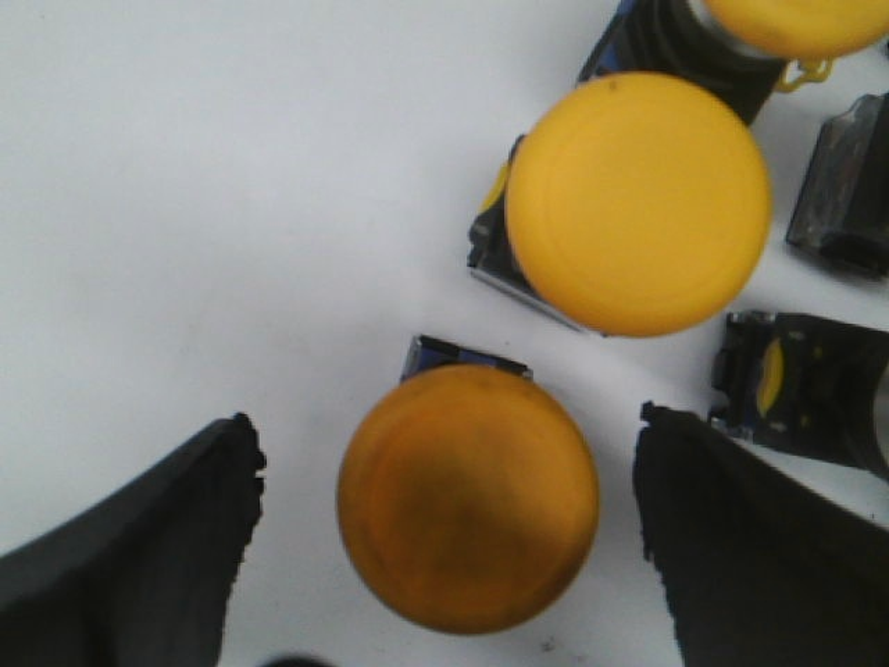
width of the round orange-yellow push button at pixel x=468, y=519? Give it in cm. Answer in JSON. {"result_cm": 3.8}
Distance of the white desk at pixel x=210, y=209 from the lens? Give it in cm. Answer in JSON. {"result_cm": 17.3}
how far away is the yellow insert at pixel x=771, y=377 from the white desk
Give it in cm. Answer in JSON. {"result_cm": 13.5}
How far away from the viewer does the larger bright yellow round button at pixel x=638, y=204 sit? Give it in cm. Answer in JSON. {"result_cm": 9.9}
which one is more distant the yellow insert or the round orange-yellow push button at pixel x=468, y=519
Answer in JSON. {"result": "yellow insert"}
